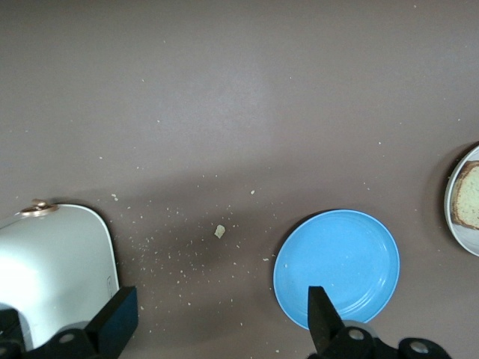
From the jaws, how far left or right is the blue plate at (343,252)? Reply in plain English.
Answer: Approximately 0.167m to the right.
what in-plane offset gets the end effector aligned with the bread slice at (465,203) in the wrist cam view
Reply in plain English.
Answer: 0.352m to the right and 0.006m up.
Robot, how far forward along the tool axis is the blue plate at (343,252) from your fingertips? Reply in plain English.
Answer: About 0.280m.
How far must you still advance to be level with the bread slice at (465,203)? Reply in plain English.
Answer: 0.278m or so.
